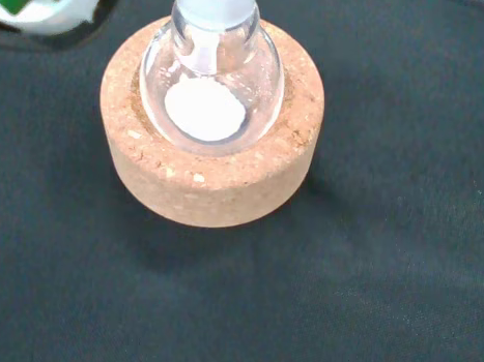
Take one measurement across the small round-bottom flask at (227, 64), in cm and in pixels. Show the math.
Real size ≈ 4.8 cm
Edge pixels: (141, 64), (280, 64)
Size in pixels = 280 - 141 = 139 px
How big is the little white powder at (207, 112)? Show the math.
Real size ≈ 2.5 cm
Edge pixels: (177, 82), (230, 135)
Size in pixels = sqrt((230 - 177)^2 + (135 - 82)^2) = 75 px
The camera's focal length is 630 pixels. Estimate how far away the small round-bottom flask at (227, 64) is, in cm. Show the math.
Distance from the camera = focal length * real size / size in pixels = 630 * 4.8 / 139 = 21.8 cm
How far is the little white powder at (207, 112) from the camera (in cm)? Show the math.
Distance from the camera = focal length * real size / size in pixels = 630 * 2.5 / 75 = 21.0 cm
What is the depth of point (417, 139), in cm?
25.5
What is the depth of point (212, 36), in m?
0.189
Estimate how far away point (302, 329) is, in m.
0.215
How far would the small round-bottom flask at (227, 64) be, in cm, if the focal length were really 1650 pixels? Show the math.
Distance from the camera = focal length * real size / size in pixels = 1650 * 4.8 / 139 = 57.0 cm
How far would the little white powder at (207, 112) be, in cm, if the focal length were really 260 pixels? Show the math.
Distance from the camera = focal length * real size / size in pixels = 260 * 2.5 / 75 = 8.7 cm
